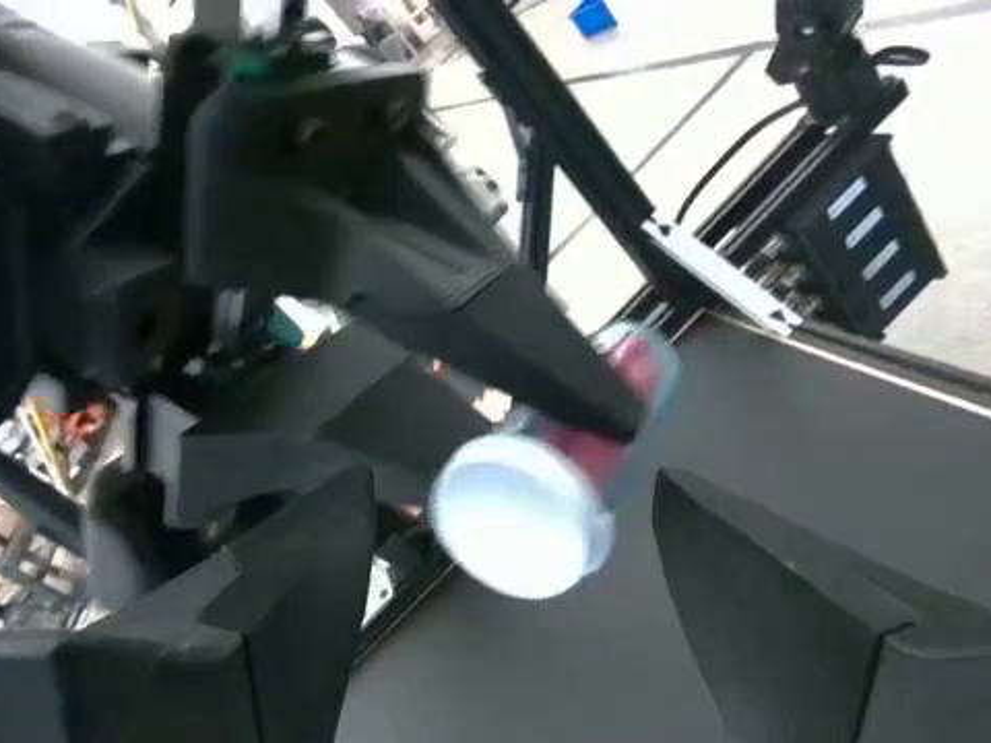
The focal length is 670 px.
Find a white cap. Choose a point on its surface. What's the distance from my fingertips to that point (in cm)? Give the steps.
Where the fingertips would meet: at (518, 494), depth ≈ 11.0 cm
White cap: at (521, 517), depth ≈ 10.0 cm
Ahead = object depth − fingertip depth = 10.0 − 11.0 = -1.0 cm
Right of the fingertips ≈ 0.0 cm
Down from the fingertips ≈ 0.2 cm
Total distance = √(ahead² + right² + down²) = √((-1.0)² + 0.0² + 0.2²) = 1.0 cm
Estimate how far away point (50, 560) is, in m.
3.93
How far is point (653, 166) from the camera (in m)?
2.55
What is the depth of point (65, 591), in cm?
391.9
